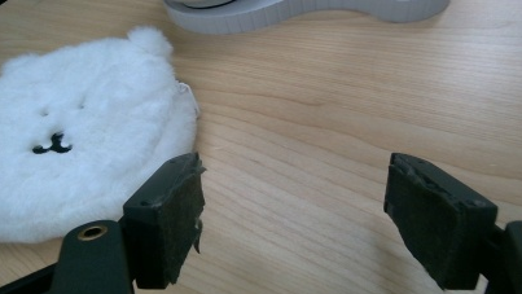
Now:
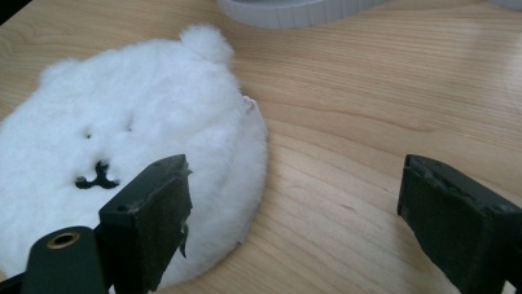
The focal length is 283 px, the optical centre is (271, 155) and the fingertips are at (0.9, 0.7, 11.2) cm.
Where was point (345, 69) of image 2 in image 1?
[264, 63]
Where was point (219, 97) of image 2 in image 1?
[156, 79]
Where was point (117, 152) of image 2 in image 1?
[70, 124]
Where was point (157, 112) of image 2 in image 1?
[105, 91]
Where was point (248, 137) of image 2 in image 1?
[179, 110]
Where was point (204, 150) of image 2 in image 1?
[141, 117]
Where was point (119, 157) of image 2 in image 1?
[73, 128]
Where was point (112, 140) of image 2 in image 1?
[66, 115]
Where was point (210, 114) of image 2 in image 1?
[148, 91]
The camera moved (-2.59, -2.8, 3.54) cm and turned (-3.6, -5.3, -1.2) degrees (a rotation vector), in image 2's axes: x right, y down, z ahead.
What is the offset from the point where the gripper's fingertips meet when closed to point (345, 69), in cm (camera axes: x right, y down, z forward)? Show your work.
Same point in image 1: (264, 63)
Lens distortion: small
With the camera's turn undone = (264, 63) rotated by (3.6, 5.3, 1.2) degrees = (293, 43)
Parallax in x = 293 - 345 = -52 px
Pixels from centre = 293 - 271 = 22 px
Depth = (focal length * move right - pixels from centre * move ahead) / parallax = (283 * (-2.59) - 22 * 3.54) / (-52) = (-732.97 - 77.88) / (-52) = -810.85 / (-52) = 15.6 cm
Right of the camera = (x - centre x) * depth / focal length = (345 - 271) * 15.6 / 283 = 4.1 cm
Down from the camera = (y - centre y) * depth / focal length = (69 - 155) * 15.6 / 283 = -4.7 cm
Offset = (right, down, depth) - fingertips = (4.1, -4.7, 15.6) - (0.9, 0.7, 11.2) = (3.2, -5.4, 4.4) cm
Between the fingers? no
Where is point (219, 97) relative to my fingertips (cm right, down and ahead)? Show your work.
Same point in image 1: (156, 79)
Lens distortion: small
With the camera's turn undone = (156, 79) rotated by (3.6, 5.3, 1.2) degrees = (185, 60)
Parallax in y = 60 - 97 = -37 px
Pixels from centre = 60 - 155 = -95 px
Depth = (focal length * move down - pixels from centre * move ahead) / parallax = (283 * (-2.8) - (-95) * 3.54) / (-37) = (-792.4 - (-336.3)) / (-37) = -456.1 / (-37) = 12.3 cm
Right of the camera = (x - centre x) * depth / focal length = (219 - 271) * 12.3 / 283 = -2.3 cm
Down from the camera = (y - centre y) * depth / focal length = (97 - 155) * 12.3 / 283 = -2.5 cm
Offset = (right, down, depth) - fingertips = (-2.3, -2.5, 12.3) - (0.9, 0.7, 11.2) = (-3.2, -3.2, 1.1) cm
Between the fingers? no
